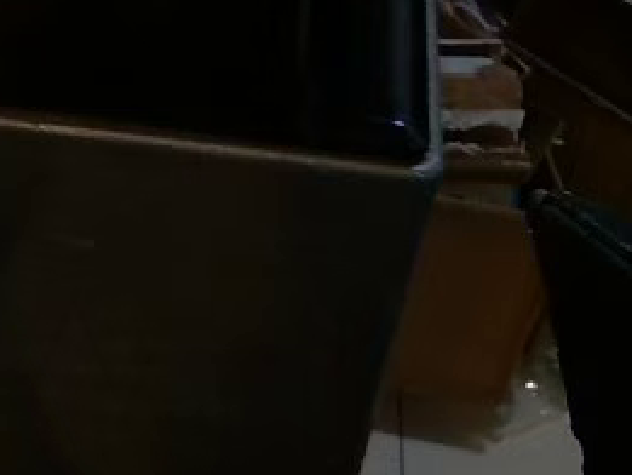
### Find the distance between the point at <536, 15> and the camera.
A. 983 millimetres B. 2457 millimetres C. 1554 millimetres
A

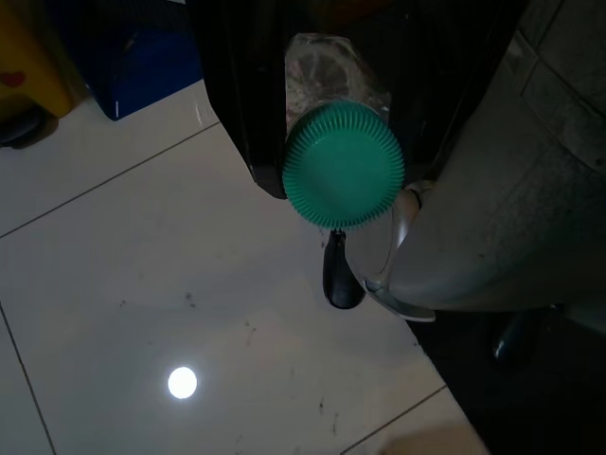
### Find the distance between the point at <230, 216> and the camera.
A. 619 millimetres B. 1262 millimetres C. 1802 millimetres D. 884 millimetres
A

